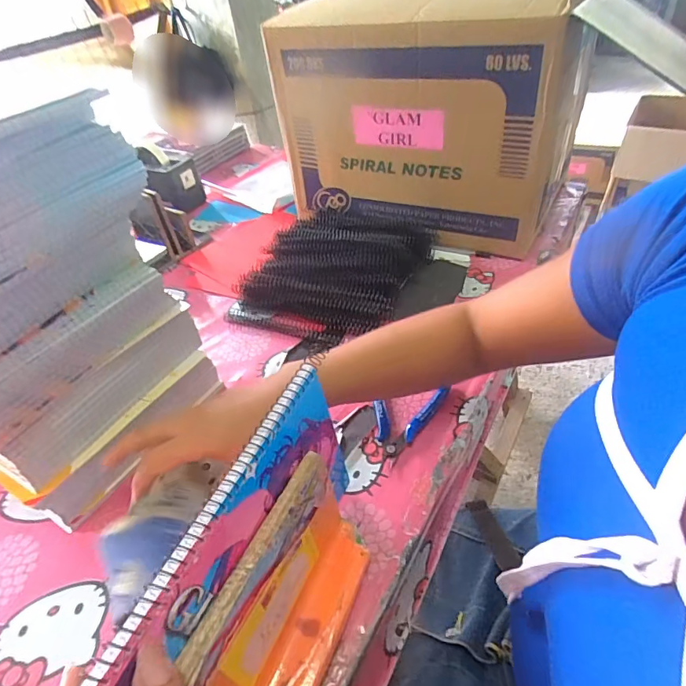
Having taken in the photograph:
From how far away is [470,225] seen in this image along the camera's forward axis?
648 millimetres

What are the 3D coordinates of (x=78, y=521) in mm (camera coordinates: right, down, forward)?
(-241, 163, 422)

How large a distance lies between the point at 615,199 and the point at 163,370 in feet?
4.97

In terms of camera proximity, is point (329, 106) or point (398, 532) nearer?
point (398, 532)

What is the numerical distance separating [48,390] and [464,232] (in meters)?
0.55

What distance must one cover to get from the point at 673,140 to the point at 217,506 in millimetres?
1765

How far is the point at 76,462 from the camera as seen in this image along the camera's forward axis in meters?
0.40

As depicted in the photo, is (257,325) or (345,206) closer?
(257,325)

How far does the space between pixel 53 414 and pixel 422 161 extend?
0.53 m

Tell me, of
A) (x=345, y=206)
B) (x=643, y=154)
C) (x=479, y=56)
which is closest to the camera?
(x=479, y=56)

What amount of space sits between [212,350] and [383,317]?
224 millimetres

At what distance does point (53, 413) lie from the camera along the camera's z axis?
38.0cm

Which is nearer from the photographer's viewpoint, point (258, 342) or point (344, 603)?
point (344, 603)

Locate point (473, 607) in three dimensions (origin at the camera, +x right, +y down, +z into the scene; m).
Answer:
(0.131, 0.265, 0.444)

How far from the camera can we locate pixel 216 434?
0.35 metres

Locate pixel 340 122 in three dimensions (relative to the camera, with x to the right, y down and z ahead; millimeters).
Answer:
(-3, -328, 657)

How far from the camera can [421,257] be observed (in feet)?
2.07

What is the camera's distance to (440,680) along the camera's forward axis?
1.335ft

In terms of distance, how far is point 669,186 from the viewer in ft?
0.74

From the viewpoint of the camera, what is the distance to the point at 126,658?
0.660 feet

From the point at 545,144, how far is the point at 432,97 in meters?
0.16

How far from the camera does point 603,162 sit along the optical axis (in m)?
2.06

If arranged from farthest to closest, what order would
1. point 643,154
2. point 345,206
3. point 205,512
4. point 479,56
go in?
1. point 643,154
2. point 345,206
3. point 479,56
4. point 205,512
